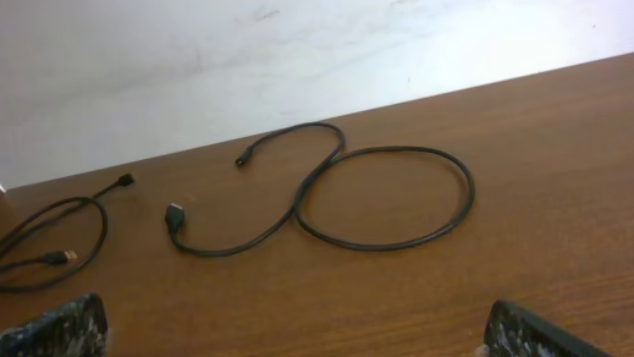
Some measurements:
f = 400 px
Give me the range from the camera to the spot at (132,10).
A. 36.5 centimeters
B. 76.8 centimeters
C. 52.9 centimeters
C.
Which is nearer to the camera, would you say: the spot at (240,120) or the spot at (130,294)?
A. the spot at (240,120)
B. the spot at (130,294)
B.
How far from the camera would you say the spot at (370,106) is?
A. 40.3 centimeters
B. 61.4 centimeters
B.
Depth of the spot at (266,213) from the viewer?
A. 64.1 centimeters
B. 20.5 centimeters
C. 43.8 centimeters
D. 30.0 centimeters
C.
